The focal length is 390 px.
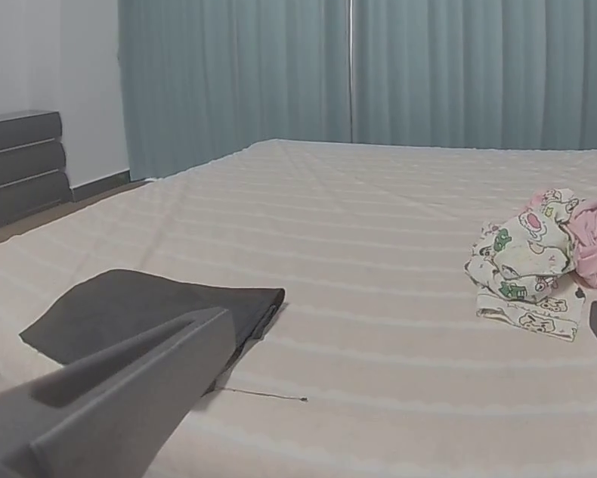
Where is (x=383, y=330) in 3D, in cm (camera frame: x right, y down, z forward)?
(11.1, 12.8, 54.2)

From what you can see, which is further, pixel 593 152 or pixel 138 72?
pixel 138 72

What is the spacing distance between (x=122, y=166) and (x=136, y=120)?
0.324 metres

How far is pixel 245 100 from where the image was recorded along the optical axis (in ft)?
7.217

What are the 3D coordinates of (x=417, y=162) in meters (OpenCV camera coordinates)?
(0.422, -0.264, 1.345)

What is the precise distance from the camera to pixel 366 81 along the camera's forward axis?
1857 mm

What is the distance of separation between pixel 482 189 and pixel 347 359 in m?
0.728

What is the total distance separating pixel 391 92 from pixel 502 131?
601mm

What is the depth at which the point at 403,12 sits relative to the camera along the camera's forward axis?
1.630 m

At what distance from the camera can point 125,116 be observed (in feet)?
8.550

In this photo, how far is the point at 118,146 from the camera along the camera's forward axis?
2.617m

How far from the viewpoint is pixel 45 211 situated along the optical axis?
2.244m

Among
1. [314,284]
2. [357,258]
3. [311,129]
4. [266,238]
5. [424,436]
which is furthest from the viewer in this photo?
[311,129]

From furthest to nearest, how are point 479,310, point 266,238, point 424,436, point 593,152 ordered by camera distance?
1. point 593,152
2. point 266,238
3. point 479,310
4. point 424,436

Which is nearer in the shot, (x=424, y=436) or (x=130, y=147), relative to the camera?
(x=424, y=436)

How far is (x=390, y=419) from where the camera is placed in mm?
406

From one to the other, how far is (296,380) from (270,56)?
1938mm

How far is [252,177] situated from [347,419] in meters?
0.972

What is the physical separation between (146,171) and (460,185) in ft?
7.473

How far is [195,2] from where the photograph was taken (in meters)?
2.075

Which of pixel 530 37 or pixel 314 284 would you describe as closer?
pixel 314 284

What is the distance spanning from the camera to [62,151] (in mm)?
2278

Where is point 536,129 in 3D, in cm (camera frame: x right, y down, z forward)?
(115.0, -48.4, 161.9)
